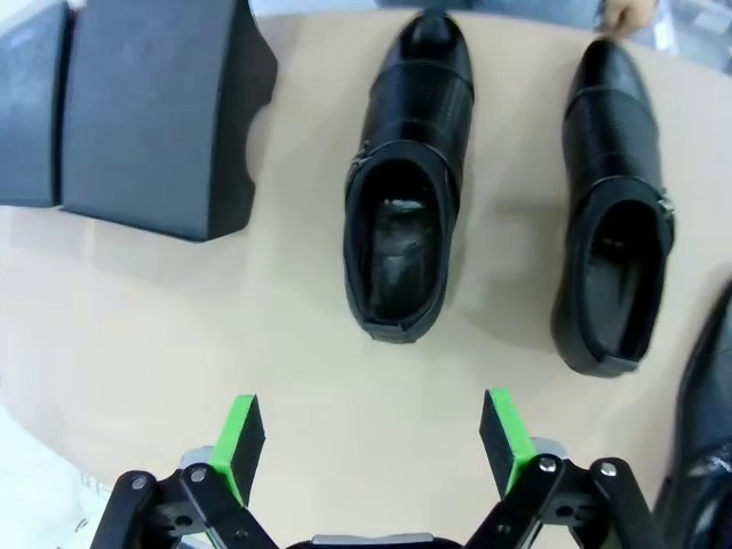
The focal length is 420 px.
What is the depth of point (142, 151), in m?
0.317
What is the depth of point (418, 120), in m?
0.261
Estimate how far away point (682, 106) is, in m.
0.275
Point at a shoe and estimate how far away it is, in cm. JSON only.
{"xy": [405, 177], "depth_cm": 25.9}
